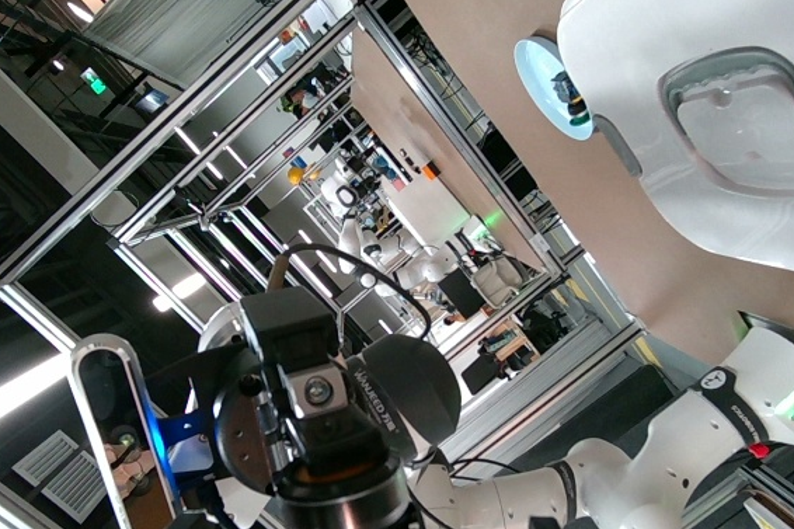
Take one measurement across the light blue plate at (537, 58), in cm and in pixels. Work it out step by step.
Real size ≈ 17.7 cm
Edge pixels: (527, 39), (574, 138)
Size in pixels = √((574 - 527)² + (138 - 39)²) = 110 px
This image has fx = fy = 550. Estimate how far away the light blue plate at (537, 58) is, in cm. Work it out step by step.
Depth = focal length × real size / size in pixels = 550 × 17.7 / 110 = 88.5 cm
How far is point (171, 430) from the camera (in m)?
0.273
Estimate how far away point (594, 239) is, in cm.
130.0
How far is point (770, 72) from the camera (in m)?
0.263
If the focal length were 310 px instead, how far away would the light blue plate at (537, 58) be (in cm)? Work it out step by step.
Depth = focal length × real size / size in pixels = 310 × 17.7 / 110 = 49.9 cm
